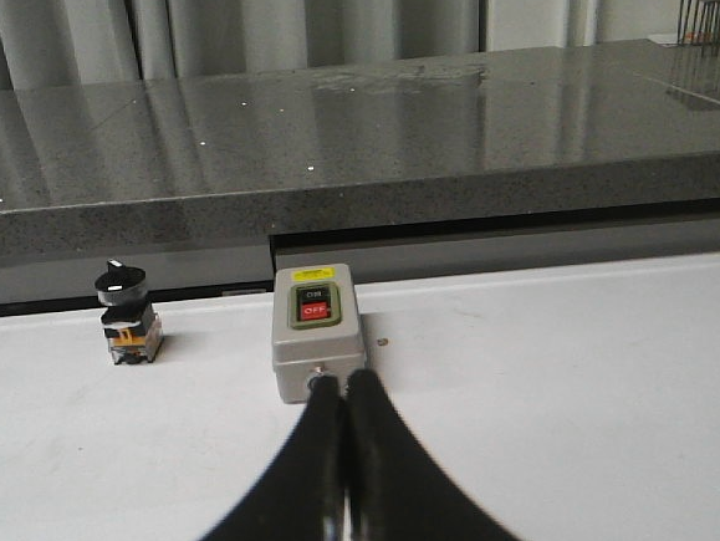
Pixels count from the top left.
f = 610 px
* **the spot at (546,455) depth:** 35.3 cm
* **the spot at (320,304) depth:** 41.2 cm
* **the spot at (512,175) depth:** 50.0 cm
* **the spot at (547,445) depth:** 36.0 cm
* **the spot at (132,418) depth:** 39.9 cm
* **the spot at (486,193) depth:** 50.6 cm
